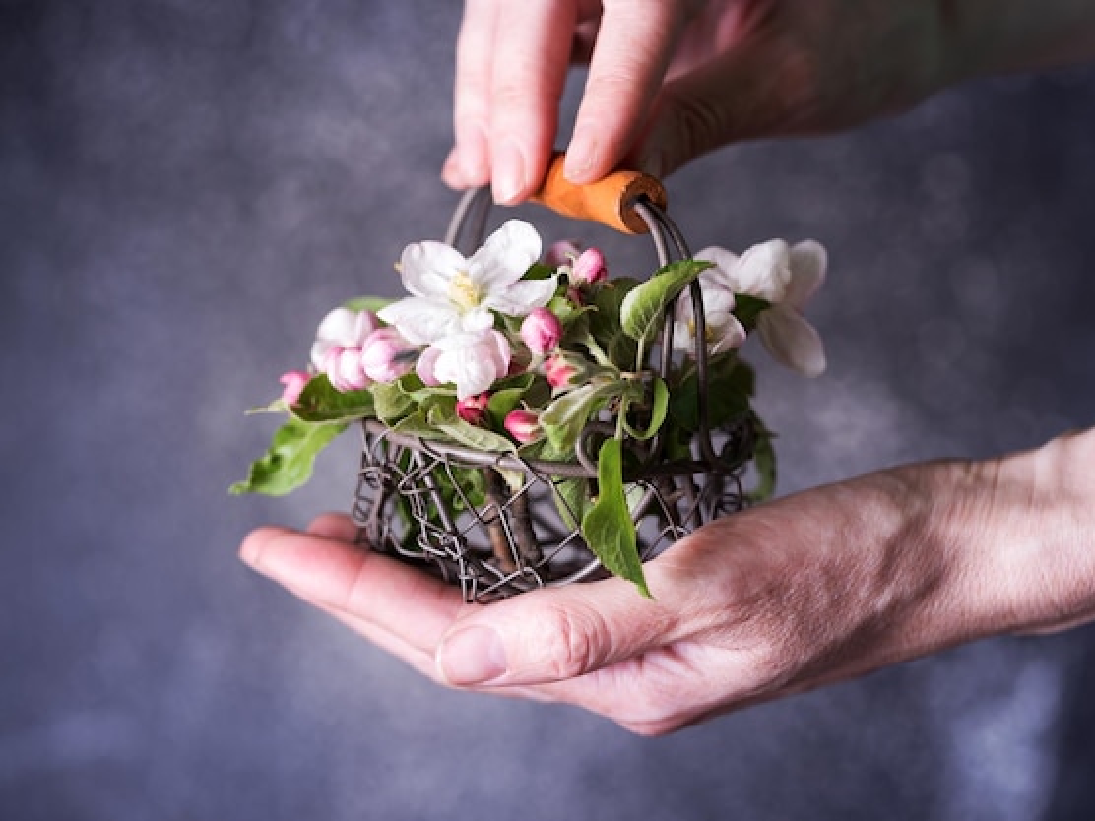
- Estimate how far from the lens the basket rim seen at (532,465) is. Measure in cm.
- 45.3 cm
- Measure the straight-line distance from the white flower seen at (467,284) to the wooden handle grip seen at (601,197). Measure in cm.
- 4.4 cm
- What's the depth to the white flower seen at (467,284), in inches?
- 18.4 in
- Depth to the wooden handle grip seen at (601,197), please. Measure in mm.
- 489 mm
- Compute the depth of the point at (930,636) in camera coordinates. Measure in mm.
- 537 mm
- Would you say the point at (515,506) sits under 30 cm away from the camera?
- No
